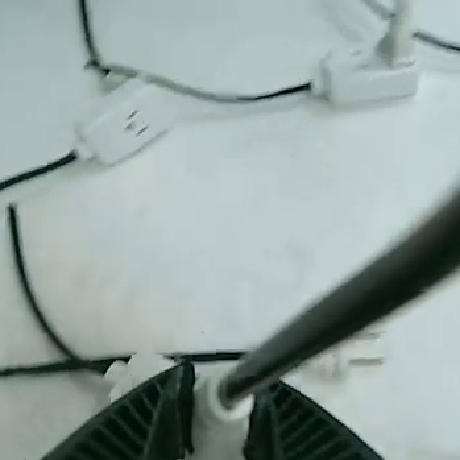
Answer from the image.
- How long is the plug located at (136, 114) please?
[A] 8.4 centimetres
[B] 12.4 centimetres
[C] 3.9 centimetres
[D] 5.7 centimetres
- D
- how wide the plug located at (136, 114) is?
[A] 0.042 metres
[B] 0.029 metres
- B
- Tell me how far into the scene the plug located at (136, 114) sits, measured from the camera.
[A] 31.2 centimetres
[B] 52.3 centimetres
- A
